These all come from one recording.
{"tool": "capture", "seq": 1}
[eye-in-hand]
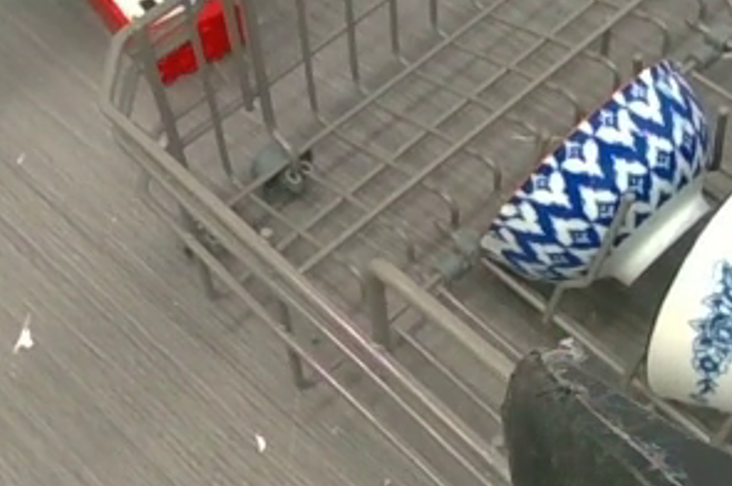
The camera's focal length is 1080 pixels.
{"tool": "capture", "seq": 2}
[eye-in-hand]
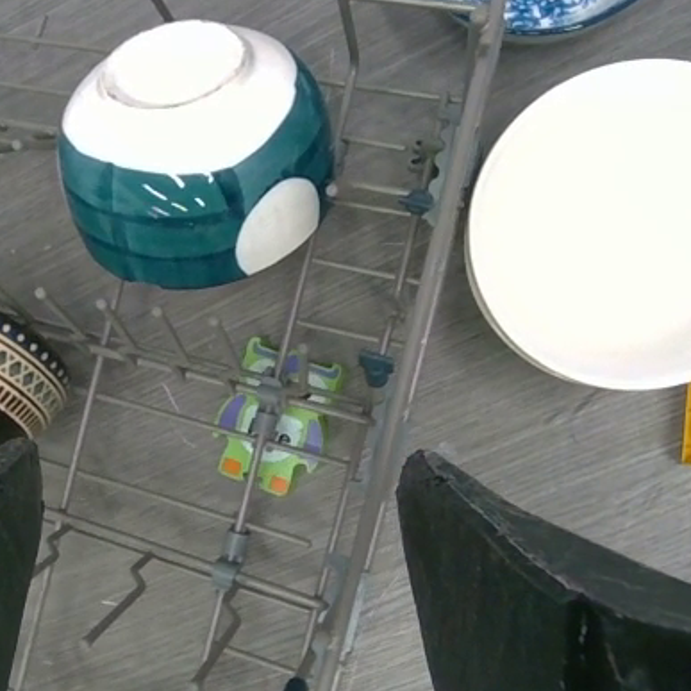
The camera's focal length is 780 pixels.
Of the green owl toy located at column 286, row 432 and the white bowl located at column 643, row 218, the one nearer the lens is the white bowl.
